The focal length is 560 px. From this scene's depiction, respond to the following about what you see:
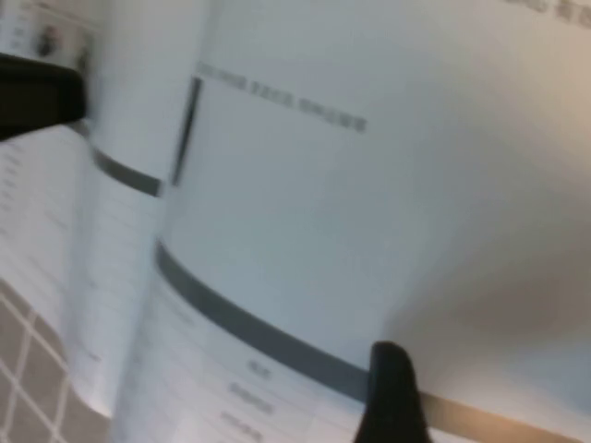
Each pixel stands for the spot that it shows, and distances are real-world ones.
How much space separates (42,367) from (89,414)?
0.158ft

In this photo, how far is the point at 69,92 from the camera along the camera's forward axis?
10.19 inches

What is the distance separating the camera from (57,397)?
1.017 ft

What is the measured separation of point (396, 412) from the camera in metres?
0.089

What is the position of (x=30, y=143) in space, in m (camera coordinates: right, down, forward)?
(-0.137, -0.047, 0.295)

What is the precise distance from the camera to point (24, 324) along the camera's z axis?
33.1cm

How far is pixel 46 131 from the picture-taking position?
0.932ft

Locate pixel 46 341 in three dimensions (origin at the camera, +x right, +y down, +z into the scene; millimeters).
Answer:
(-139, 60, 317)

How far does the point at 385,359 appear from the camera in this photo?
106mm

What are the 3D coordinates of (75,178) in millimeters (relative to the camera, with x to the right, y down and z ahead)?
(-106, -27, 273)

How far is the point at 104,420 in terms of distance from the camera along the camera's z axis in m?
0.284

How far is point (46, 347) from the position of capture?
31.7cm

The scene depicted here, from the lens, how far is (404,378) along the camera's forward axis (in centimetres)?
9.9
